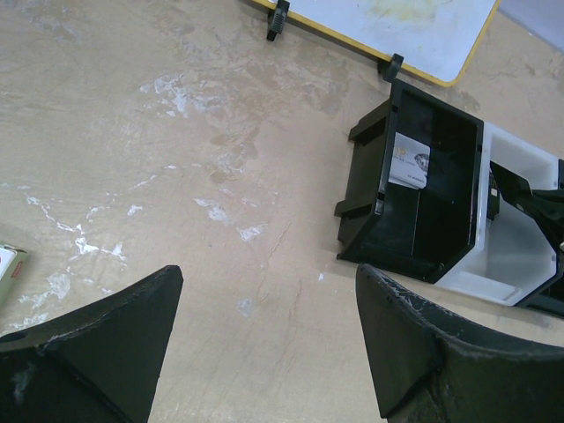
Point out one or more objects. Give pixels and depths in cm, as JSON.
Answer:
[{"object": "white printed card", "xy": [408, 160], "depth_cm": 40.7}]

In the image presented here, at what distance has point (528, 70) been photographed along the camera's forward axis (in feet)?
1.763

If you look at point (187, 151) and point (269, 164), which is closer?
point (187, 151)

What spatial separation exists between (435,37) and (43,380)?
471 millimetres

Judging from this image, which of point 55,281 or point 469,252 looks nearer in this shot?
point 55,281

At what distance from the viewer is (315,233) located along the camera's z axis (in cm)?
36.1

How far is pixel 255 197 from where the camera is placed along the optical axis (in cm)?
34.2

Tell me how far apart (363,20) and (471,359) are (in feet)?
1.319

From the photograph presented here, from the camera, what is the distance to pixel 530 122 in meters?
0.520

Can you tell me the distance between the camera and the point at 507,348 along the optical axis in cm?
6.0

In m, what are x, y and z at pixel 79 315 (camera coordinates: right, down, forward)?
(-0.054, 0.026, 0.089)

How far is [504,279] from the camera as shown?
0.409 m

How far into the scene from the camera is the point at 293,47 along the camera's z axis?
1.263 ft

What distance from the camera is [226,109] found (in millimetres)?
345

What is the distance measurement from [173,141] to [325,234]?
0.586 feet

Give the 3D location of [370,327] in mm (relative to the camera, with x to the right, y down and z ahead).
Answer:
(30, 41, 123)

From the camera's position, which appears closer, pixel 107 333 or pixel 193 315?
pixel 107 333

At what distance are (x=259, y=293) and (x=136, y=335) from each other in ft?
0.764
